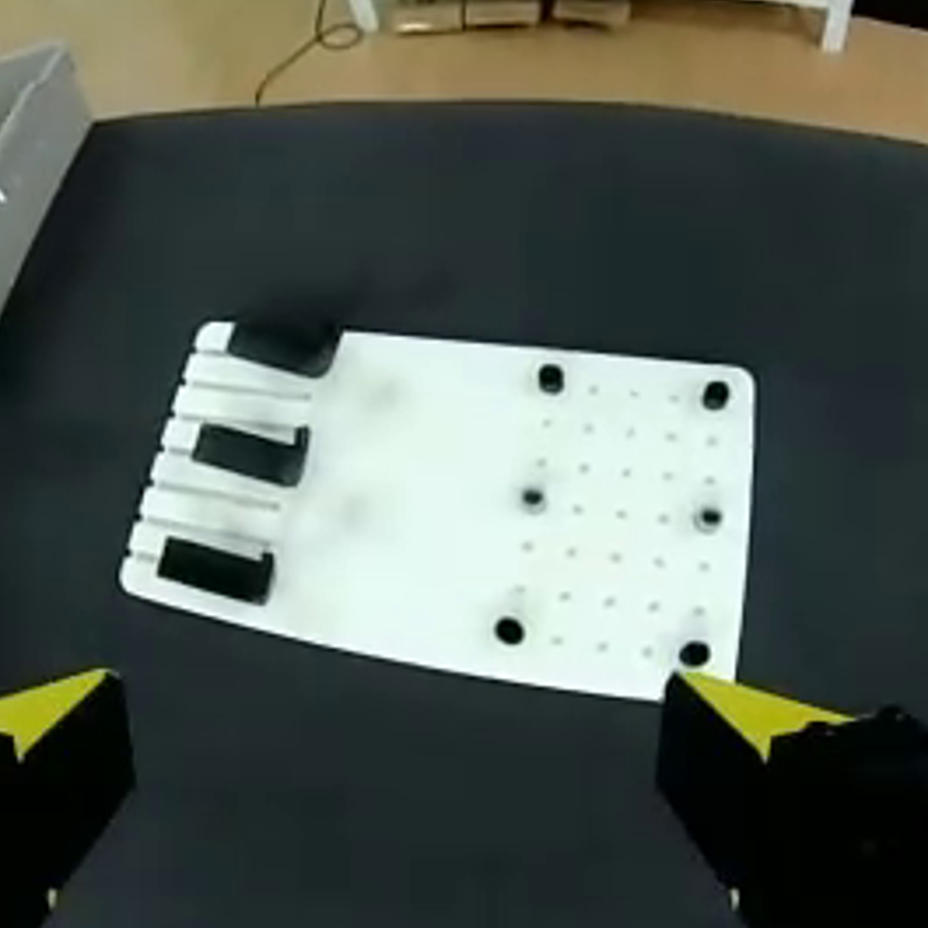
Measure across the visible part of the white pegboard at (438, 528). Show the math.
Actual span ≈ 15.8 cm
Edge pixels: (426, 668), (456, 343)
Span in the image = √((456 - 426)² + (668 - 343)²) = 326 px
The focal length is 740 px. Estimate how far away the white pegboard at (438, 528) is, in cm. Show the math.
Distance from the camera = focal length · actual span / span in the image = 740 · 15.8 / 326 = 35.9 cm
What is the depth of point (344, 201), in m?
0.44
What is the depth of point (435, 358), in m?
0.37
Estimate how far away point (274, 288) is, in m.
0.42
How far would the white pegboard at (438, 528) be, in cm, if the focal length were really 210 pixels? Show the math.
Distance from the camera = focal length · actual span / span in the image = 210 · 15.8 / 326 = 10.2 cm
